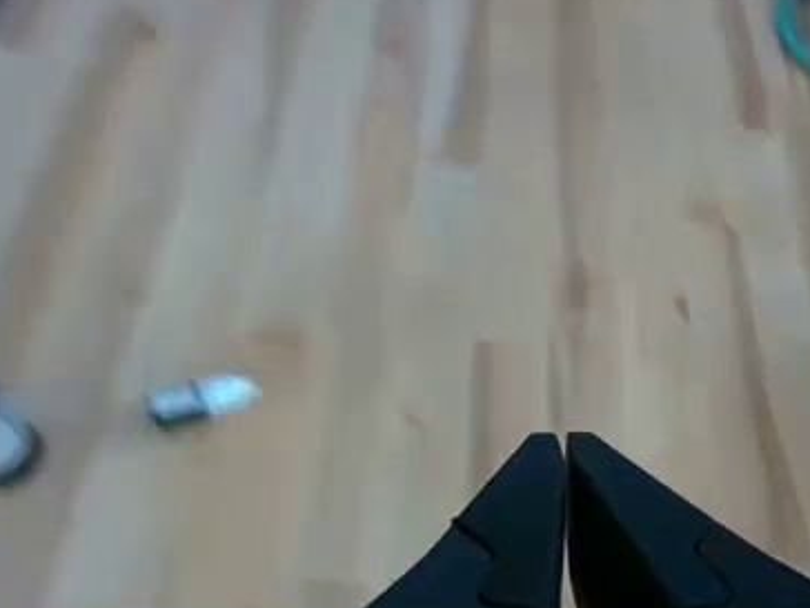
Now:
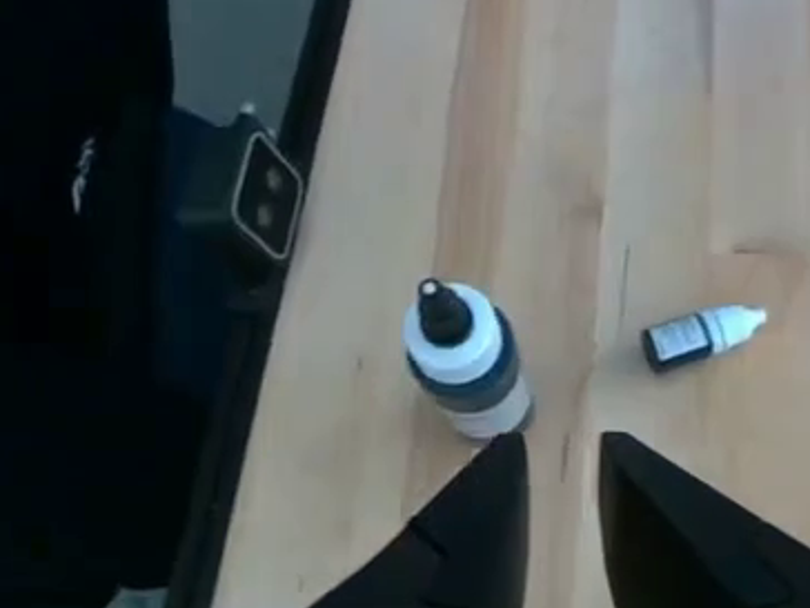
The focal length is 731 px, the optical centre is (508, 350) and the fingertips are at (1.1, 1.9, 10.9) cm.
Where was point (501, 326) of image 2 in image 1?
out of view
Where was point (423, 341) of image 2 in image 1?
out of view
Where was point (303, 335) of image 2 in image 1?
out of view
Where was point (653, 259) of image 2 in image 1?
[180, 337]
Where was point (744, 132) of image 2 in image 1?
[277, 243]
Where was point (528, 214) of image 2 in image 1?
[76, 294]
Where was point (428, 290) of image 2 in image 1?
out of view
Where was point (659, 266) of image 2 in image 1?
[184, 343]
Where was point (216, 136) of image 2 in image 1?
out of view
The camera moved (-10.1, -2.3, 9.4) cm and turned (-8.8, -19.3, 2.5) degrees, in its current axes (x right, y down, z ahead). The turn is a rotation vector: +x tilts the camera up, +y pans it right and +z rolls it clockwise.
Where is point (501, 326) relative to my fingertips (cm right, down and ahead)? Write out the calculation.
Same point in image 1: out of view, so can't triangulate
Depth by eye ≈ 22.4 cm
Right of the camera = (x - centre x) × depth / focal length = (501 - 508) × 22.4 / 731 = -0.2 cm
Down from the camera = (y - centre y) × depth / focal length = (326 - 350) × 22.4 / 731 = -0.7 cm
Offset = (right, down, depth) - fingertips = (-0.2, -0.7, 22.4) - (1.1, 1.9, 10.9) = (-1.3, -2.6, 11.5) cm
Between the fingers? no
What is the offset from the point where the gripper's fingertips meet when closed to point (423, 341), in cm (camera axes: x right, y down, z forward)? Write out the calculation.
Same point in image 1: out of view, so can't triangulate
Depth by eye ≈ 20.9 cm
Right of the camera = (x - centre x) × depth / focal length = (423 - 508) × 20.9 / 731 = -2.4 cm
Down from the camera = (y - centre y) × depth / focal length = (341 - 350) × 20.9 / 731 = -0.3 cm
Offset = (right, down, depth) - fingertips = (-2.4, -0.3, 20.9) - (1.1, 1.9, 10.9) = (-3.5, -2.2, 10.0) cm
Between the fingers? no
